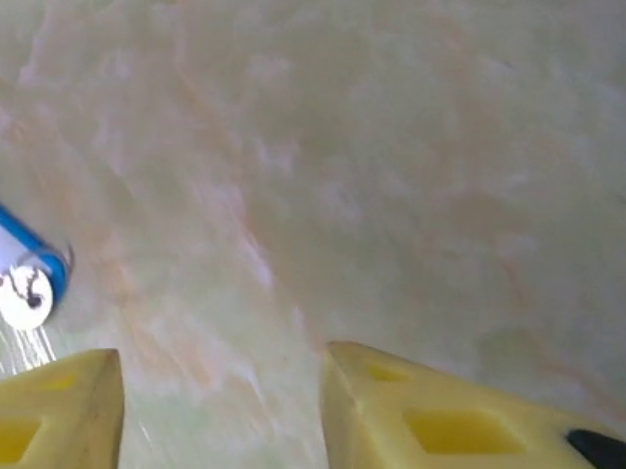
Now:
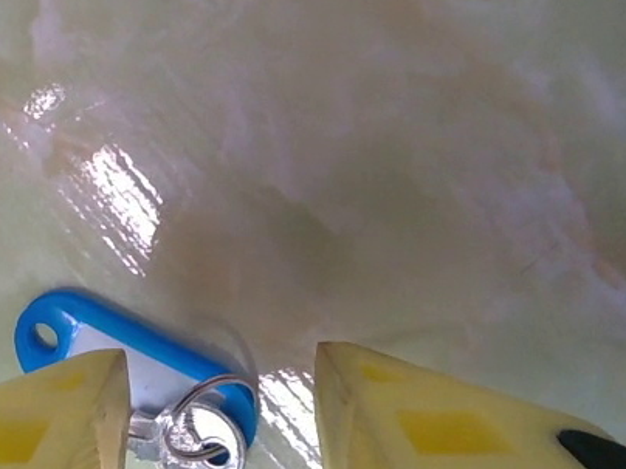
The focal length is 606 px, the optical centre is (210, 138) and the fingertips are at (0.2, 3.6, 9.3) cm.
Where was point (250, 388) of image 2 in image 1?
[65, 267]
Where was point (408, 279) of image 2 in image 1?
[159, 224]
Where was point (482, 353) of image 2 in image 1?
[185, 270]
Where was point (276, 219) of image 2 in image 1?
[106, 182]
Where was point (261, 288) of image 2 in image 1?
[88, 215]
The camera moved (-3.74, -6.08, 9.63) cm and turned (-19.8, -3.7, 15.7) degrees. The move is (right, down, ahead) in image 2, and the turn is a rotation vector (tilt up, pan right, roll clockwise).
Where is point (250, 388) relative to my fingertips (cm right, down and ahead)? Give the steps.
In image 1: (65, 267)
Lens distortion: small
With the camera's turn undone = (65, 267) rotated by (19.8, 3.7, -15.7) degrees = (119, 85)
Shift in y = 85 - 388 = -303 px
Pixels from centre = 85 - 138 = -53 px
Depth = (focal length × move down - pixels from centre × move ahead) / shift = (606 × (-6.08) - (-53) × 9.63) / (-303) = (-3684.48 - (-510.39)) / (-303) = -3174.09 / (-303) = 10.5 cm
Right of the camera = (x - centre x) × depth / focal length = (250 - 210) × 10.5 / 606 = 0.7 cm
Down from the camera = (y - centre y) × depth / focal length = (388 - 138) × 10.5 / 606 = 4.3 cm
From the fingertips = (right, down, depth) - fingertips = (0.7, 4.3, 10.5) - (0.2, 3.6, 9.3) = (0.5, 0.7, 1.2) cm
If I closed now, would that point be between the fingertips? maybe
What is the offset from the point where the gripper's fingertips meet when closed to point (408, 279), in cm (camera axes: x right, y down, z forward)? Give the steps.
In image 1: (159, 224)
Lens distortion: small
With the camera's turn undone = (159, 224) rotated by (19.8, 3.7, -15.7) degrees = (194, 20)
Shift in y = 20 - 279 = -259 px
Pixels from centre = 20 - 138 = -118 px
Depth = (focal length × move down - pixels from centre × move ahead) / shift = (606 × (-6.08) - (-118) × 9.63) / (-259) = (-3684.48 - (-1136.34)) / (-259) = -2548.14 / (-259) = 9.8 cm
Right of the camera = (x - centre x) × depth / focal length = (408 - 210) × 9.8 / 606 = 3.2 cm
Down from the camera = (y - centre y) × depth / focal length = (279 - 138) × 9.8 / 606 = 2.3 cm
From the fingertips = (right, down, depth) - fingertips = (3.2, 2.3, 9.8) - (0.2, 3.6, 9.3) = (3.0, -1.3, 0.5) cm
If I closed now, would that point be between the fingertips? maybe
